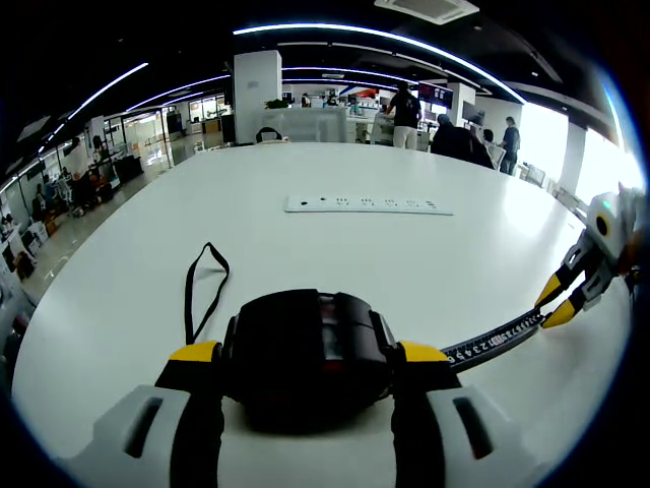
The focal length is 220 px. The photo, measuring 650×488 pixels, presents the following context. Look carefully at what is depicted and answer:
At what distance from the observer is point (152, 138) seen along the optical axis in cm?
396.3

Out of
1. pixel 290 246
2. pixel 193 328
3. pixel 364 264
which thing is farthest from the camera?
pixel 290 246

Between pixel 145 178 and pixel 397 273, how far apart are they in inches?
175.86

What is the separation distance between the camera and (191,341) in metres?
0.141

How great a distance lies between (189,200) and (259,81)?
17.649 ft

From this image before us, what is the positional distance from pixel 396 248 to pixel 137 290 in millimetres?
315

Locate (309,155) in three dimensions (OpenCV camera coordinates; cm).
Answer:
(-2.7, -27.7, 61.8)

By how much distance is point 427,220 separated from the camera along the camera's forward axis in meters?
0.310

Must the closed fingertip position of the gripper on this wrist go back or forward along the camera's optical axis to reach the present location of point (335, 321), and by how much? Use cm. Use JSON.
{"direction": "back", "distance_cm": 3.6}

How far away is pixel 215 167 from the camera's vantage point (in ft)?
1.768

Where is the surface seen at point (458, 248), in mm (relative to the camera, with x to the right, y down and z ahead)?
(194, 4, 251)

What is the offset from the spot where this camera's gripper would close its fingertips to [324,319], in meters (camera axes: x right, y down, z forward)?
(-0.001, -0.030, -0.036)

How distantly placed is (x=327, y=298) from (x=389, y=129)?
312.4 centimetres

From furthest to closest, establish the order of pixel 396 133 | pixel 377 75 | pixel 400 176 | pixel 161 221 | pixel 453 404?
pixel 377 75, pixel 396 133, pixel 400 176, pixel 161 221, pixel 453 404

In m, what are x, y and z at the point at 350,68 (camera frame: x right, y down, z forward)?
(0.959, -5.147, 4.623)

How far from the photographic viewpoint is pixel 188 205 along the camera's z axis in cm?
34.1

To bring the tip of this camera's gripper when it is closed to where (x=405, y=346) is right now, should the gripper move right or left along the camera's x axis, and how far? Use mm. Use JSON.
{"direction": "right", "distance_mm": 40}

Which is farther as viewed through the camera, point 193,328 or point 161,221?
point 161,221

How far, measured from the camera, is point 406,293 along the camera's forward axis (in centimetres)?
19.3

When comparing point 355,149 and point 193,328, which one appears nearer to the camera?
point 193,328

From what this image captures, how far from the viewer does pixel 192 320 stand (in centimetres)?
15.9

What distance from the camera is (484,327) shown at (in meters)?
0.150

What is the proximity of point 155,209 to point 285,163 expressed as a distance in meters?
0.346

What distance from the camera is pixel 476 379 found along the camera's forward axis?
112 mm

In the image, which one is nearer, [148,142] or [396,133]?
[396,133]

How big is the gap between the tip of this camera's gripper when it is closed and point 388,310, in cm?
8.5

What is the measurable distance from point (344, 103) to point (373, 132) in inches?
128.02
